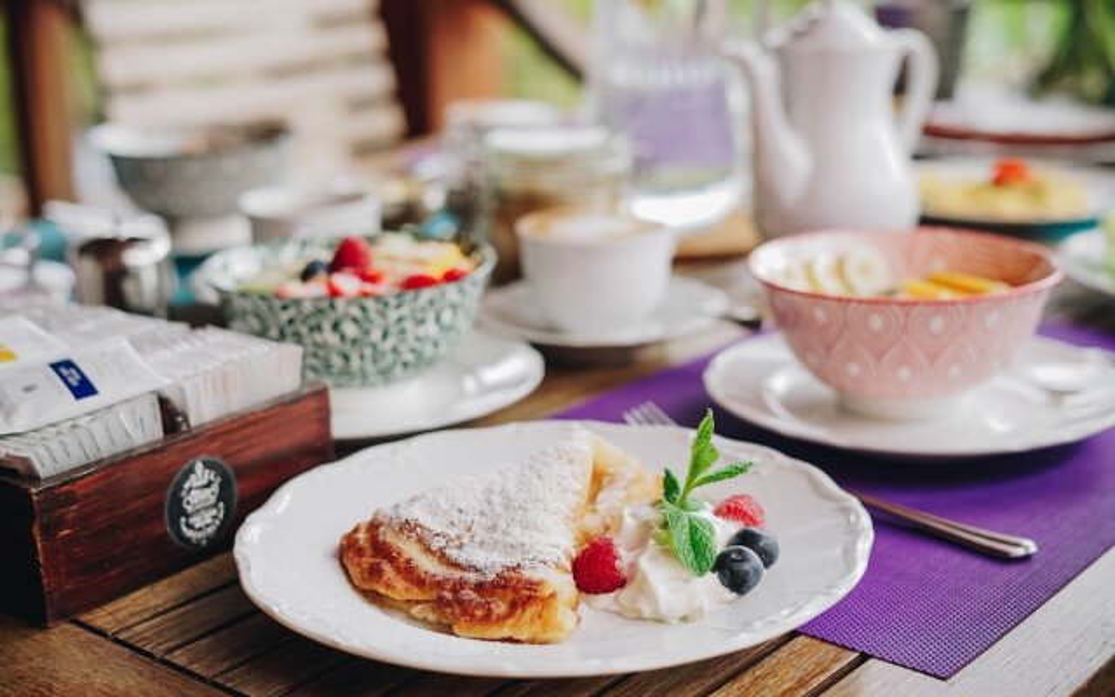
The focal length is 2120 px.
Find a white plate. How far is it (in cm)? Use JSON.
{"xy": [601, 636], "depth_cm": 84.2}
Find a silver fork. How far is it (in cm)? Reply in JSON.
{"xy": [889, 507], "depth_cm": 96.1}
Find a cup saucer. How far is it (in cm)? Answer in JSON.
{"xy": [655, 328], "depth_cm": 118.5}
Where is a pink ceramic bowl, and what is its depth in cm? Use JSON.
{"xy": [906, 330], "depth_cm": 101.6}
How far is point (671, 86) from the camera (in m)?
1.462
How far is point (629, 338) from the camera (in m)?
1.155
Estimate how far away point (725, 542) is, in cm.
87.6
